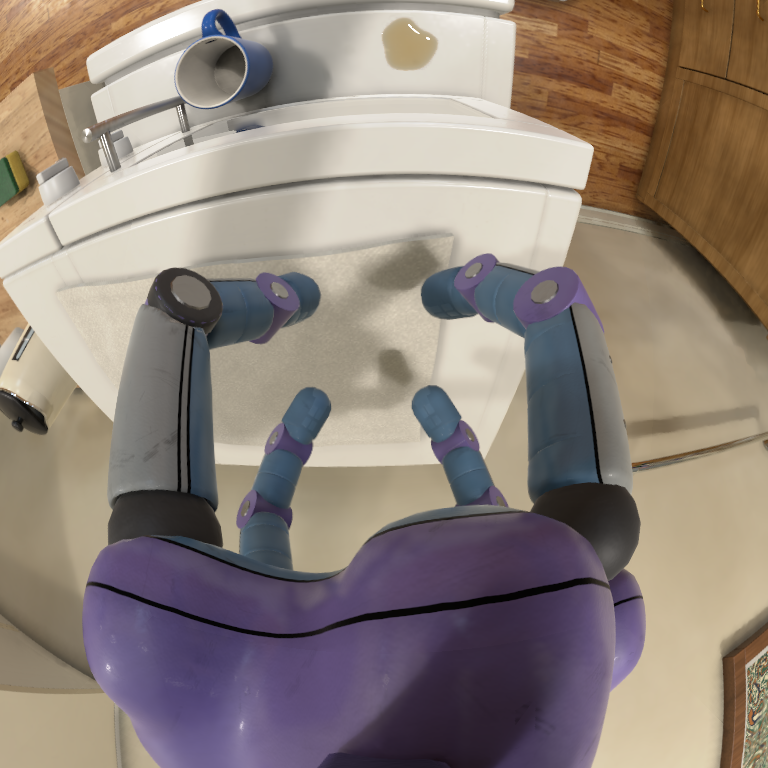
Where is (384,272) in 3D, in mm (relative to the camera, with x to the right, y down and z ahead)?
(0, -65, 192)

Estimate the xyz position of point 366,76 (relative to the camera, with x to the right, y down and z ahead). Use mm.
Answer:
(-20, -347, 278)

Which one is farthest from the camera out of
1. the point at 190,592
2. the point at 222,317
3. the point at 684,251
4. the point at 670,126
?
the point at 684,251

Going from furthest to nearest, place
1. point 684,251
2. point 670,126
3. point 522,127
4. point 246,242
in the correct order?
1. point 684,251
2. point 670,126
3. point 246,242
4. point 522,127

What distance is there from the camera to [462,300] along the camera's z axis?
0.128 metres

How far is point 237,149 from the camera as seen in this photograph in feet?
0.437

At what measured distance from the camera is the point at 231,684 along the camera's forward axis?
0.100 feet

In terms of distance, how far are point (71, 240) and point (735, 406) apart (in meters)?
1.169

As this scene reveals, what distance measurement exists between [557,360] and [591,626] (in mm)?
58

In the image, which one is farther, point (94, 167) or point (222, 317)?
point (94, 167)

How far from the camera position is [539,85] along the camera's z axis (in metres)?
0.786

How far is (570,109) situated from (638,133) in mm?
341

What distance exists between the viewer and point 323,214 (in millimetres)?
166

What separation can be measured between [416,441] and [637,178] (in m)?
1.556

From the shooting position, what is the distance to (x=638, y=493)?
1.474ft

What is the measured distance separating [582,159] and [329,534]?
0.492m

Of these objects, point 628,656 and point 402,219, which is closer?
point 628,656

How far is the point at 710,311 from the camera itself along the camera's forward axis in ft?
2.499

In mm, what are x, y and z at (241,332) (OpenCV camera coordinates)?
(-45, -16, 101)

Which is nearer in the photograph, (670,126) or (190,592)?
(190,592)

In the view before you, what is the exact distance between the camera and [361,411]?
30.4 cm

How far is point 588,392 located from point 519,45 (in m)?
1.348

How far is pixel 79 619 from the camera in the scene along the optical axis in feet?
1.039
